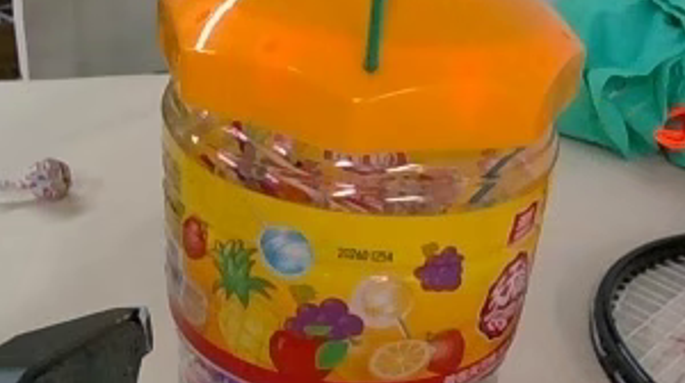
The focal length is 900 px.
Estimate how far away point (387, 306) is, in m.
0.303
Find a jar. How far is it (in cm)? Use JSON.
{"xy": [355, 213], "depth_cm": 28.3}
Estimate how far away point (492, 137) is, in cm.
28.5
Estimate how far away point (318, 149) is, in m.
0.274
